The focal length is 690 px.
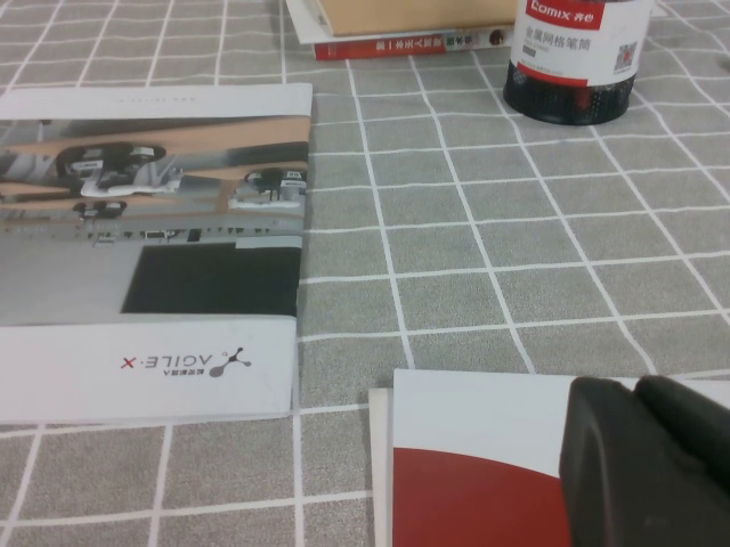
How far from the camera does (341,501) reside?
0.24 m

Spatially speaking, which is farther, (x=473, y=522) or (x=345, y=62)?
(x=345, y=62)

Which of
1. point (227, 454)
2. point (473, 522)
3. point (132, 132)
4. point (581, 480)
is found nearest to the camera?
point (581, 480)

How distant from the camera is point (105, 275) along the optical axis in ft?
1.09

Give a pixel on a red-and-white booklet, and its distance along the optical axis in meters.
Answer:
[479, 467], 0.247 meters

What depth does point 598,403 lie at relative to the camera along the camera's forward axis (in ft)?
0.33

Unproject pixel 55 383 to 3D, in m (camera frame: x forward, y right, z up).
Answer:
(0.283, -0.123, -0.041)

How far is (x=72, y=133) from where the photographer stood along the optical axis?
17.24 inches

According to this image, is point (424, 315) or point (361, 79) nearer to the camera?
point (424, 315)

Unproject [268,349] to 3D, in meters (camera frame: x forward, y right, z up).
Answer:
(0.295, -0.038, -0.029)

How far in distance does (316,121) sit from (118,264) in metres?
0.17

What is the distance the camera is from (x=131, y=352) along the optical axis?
11.61 inches

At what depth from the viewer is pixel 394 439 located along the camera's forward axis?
257 mm

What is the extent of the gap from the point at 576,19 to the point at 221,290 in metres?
0.26

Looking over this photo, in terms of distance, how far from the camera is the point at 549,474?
0.804 ft

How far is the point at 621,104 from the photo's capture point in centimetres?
44.4

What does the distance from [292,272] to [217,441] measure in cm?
9.7

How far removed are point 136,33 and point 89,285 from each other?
0.32 m
